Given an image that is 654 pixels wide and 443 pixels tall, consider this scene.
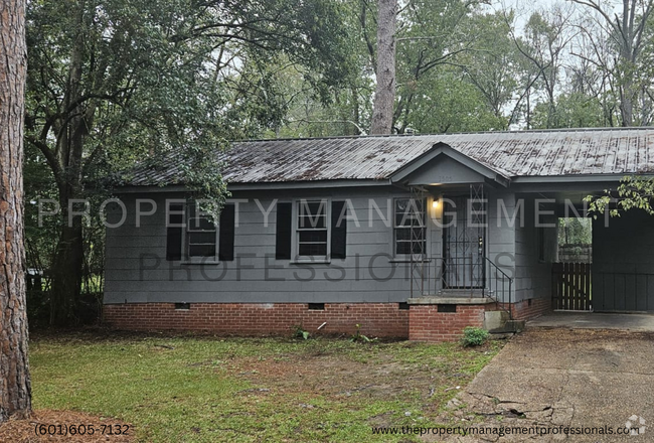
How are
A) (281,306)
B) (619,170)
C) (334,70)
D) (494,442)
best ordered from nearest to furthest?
1. (494,442)
2. (619,170)
3. (281,306)
4. (334,70)

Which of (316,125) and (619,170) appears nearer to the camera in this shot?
(619,170)

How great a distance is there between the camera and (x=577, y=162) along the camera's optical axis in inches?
506

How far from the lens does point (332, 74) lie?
17781mm

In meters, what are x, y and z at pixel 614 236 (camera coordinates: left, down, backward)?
(-6.67, 0.34, -15.58)

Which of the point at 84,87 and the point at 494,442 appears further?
the point at 84,87

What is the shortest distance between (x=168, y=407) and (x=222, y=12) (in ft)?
39.4

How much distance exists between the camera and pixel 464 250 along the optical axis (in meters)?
13.0

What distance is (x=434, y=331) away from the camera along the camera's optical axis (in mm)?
11938

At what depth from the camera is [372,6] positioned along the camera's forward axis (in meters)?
28.6

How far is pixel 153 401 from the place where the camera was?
7.99 meters

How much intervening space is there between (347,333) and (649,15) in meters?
22.0

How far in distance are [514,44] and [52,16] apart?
2590 centimetres

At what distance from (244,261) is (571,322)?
6.83 m

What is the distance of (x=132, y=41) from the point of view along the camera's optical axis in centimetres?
1335

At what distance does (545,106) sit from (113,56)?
81.5 ft

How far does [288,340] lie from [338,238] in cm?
233

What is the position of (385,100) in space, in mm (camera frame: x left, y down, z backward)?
(-2010, -4141, -22922)

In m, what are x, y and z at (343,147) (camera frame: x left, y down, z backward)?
(-0.40, -1.80, -16.34)

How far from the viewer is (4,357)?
20.4ft

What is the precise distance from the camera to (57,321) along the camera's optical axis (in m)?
15.2

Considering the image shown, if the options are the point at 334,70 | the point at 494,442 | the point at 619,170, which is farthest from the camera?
the point at 334,70

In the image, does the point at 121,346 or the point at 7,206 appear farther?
the point at 121,346
